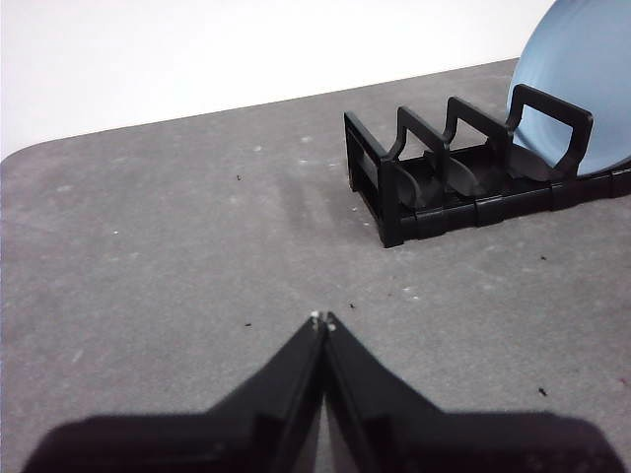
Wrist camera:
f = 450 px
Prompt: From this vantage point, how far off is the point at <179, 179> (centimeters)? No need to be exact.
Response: 53 cm

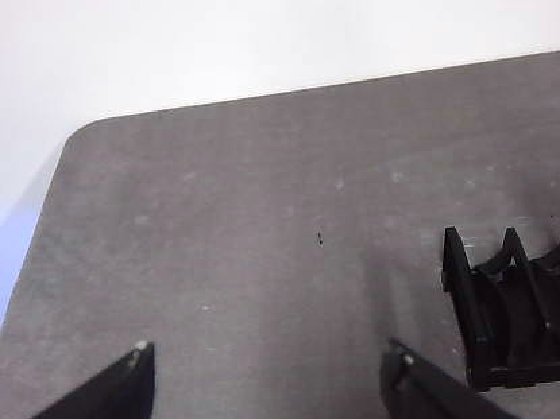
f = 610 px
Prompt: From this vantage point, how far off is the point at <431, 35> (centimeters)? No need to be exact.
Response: 83 cm

